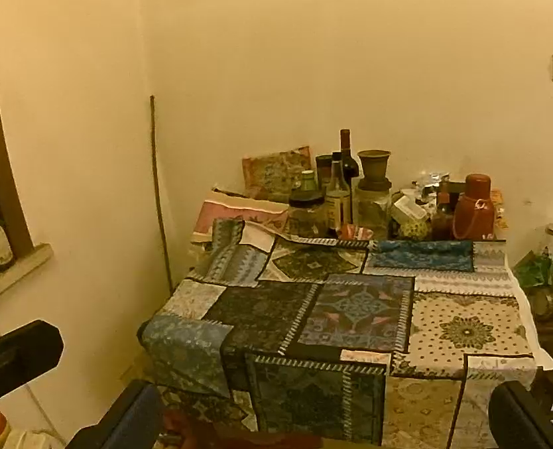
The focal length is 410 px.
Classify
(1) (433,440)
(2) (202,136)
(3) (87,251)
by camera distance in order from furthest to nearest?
1. (2) (202,136)
2. (3) (87,251)
3. (1) (433,440)

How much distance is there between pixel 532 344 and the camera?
0.59 m

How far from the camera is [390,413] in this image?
0.65 metres

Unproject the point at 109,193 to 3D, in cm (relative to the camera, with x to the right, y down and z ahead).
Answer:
(-57.1, -11.7, 131.9)

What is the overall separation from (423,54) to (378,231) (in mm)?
573

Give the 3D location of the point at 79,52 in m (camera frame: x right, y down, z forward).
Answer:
(-0.641, -0.563, 1.127)

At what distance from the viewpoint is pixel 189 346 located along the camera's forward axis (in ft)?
2.44

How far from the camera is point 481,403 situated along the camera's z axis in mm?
584

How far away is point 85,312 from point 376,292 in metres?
0.91

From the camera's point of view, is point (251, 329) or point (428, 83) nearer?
point (251, 329)

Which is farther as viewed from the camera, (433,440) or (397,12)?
(397,12)

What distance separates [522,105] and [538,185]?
266 mm

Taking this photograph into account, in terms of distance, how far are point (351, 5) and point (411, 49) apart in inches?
9.06

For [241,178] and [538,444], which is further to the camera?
[241,178]

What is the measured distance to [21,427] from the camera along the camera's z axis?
84.3 centimetres

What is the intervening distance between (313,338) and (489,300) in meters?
0.37

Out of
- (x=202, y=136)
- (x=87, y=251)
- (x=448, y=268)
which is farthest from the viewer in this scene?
(x=202, y=136)

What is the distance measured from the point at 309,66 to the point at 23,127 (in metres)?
0.88

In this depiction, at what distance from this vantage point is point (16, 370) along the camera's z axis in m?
0.12

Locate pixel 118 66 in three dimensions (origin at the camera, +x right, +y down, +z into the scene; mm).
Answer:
(-569, -570, 1308)

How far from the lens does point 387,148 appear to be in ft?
4.14

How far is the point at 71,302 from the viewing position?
1.15m

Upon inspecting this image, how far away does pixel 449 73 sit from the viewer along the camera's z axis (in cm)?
110.4
